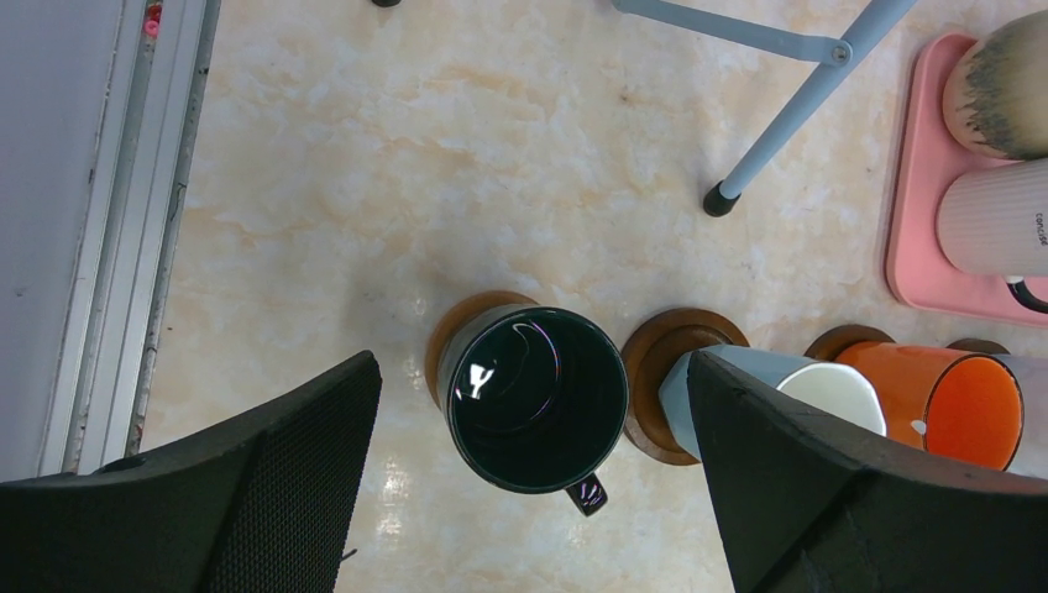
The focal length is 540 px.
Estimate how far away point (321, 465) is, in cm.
10.7
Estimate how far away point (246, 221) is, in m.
0.292
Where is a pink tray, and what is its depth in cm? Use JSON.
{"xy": [929, 284], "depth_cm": 43.7}
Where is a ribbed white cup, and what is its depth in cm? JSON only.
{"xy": [991, 225], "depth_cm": 39.8}
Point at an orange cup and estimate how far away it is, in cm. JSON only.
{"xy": [958, 426], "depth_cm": 36.2}
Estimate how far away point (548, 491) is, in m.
0.250
